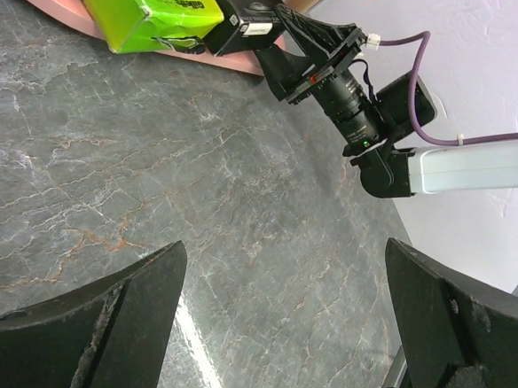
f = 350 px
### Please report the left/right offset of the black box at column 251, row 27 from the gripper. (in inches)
left 1.4 in

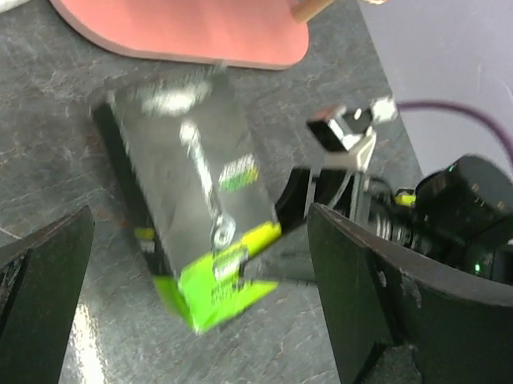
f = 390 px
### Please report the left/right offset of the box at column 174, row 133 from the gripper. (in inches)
left 0.7 in

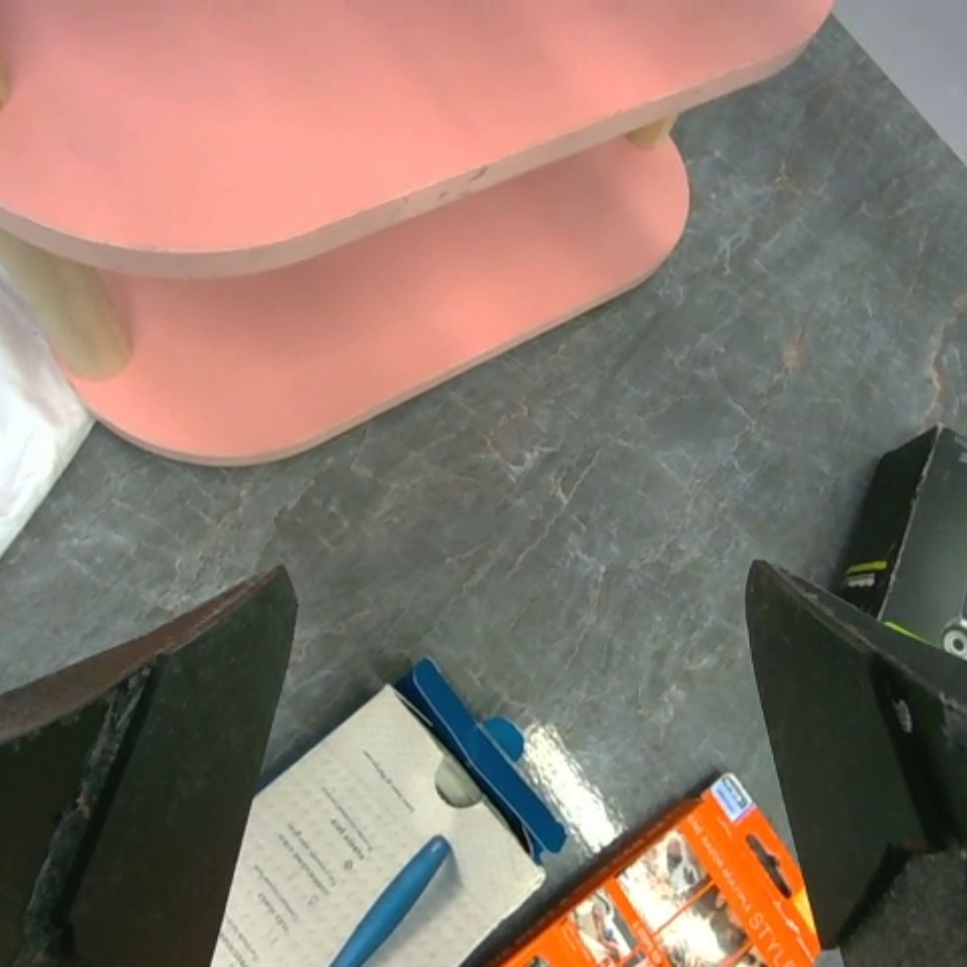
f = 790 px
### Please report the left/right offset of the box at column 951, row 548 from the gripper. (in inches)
right 9.5 in

